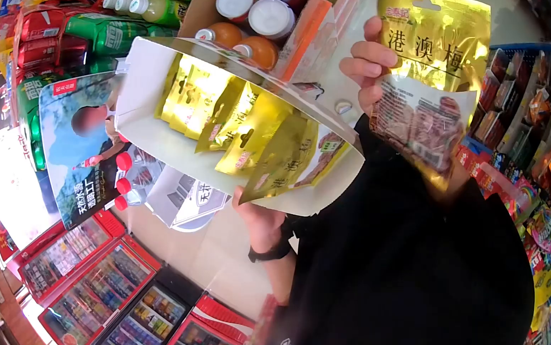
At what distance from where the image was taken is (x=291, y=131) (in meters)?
0.184

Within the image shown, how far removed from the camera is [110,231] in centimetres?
243.8

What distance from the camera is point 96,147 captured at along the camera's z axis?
0.280 metres

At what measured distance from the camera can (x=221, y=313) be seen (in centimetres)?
238.5

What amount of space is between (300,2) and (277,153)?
1.199 feet

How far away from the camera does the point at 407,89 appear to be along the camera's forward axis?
0.467 feet

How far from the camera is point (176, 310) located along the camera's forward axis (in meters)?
2.194

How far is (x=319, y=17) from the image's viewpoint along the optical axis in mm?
467

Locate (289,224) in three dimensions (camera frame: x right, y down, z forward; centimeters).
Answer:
(2.3, 8.3, 34.3)

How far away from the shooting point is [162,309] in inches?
84.61

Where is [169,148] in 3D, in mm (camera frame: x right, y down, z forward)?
(-123, -28, 233)

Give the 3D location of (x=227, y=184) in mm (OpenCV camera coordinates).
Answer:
(-55, 14, 248)

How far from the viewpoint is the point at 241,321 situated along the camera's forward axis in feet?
7.830
